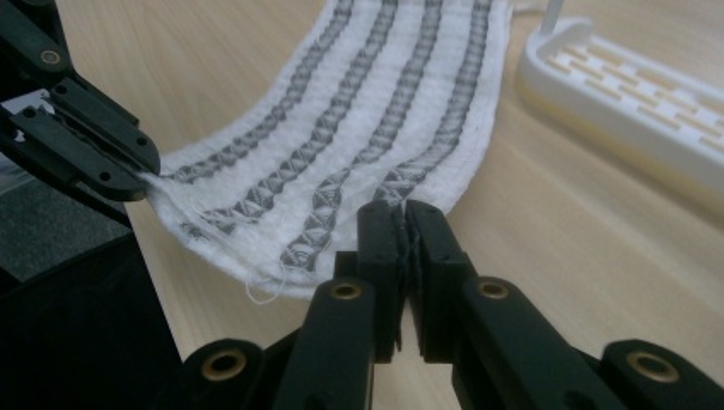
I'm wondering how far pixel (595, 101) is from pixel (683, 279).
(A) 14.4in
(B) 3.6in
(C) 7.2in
B
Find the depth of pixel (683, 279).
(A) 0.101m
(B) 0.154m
B
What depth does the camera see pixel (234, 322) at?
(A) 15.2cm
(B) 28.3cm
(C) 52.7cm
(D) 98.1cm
A
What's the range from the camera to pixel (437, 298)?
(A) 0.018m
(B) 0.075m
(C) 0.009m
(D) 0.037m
B
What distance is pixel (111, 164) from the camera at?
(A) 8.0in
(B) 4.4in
B
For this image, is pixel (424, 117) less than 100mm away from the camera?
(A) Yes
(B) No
B
